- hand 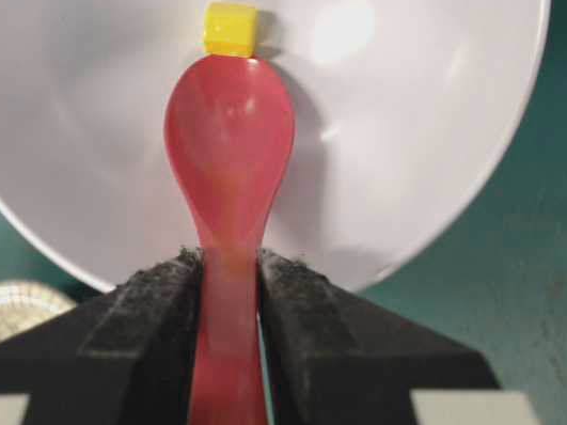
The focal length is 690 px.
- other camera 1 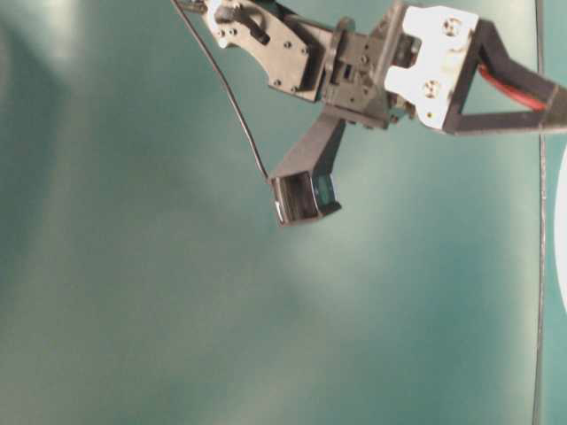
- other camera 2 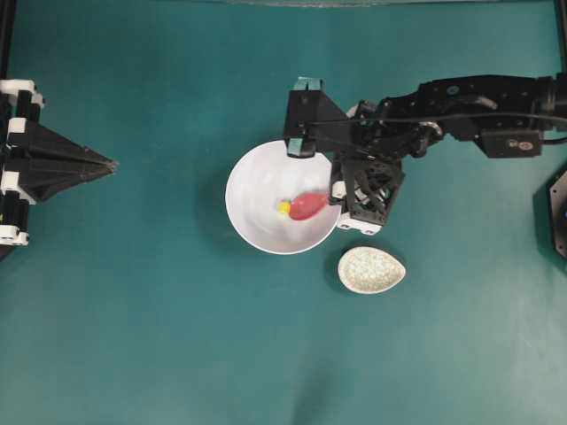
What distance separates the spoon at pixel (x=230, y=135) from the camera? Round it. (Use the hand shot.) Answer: Approximately 19 cm
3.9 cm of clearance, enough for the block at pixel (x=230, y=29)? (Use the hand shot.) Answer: Yes
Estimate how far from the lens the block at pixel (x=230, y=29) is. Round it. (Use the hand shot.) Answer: Approximately 20 cm
